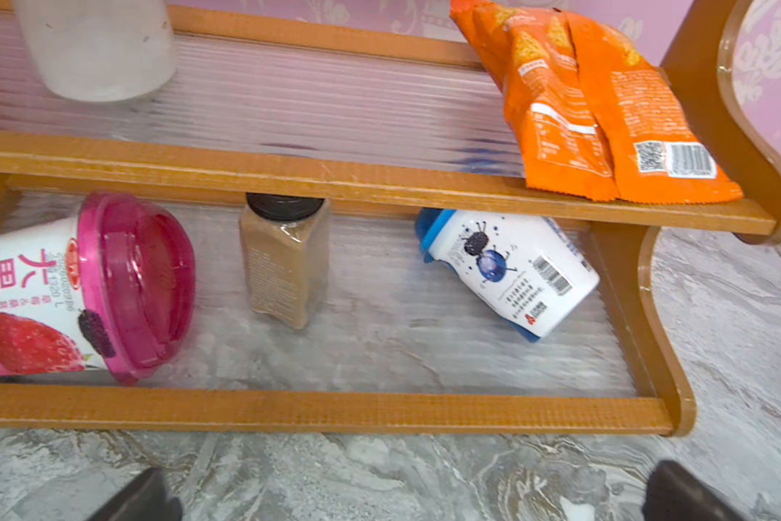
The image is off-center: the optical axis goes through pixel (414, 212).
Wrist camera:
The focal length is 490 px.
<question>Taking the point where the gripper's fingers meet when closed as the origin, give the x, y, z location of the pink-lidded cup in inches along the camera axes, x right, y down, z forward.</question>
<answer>-6.7, -0.5, 5.7</answer>
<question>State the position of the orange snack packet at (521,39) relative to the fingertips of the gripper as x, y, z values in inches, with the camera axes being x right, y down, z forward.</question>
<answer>2.2, -5.3, 6.2</answer>
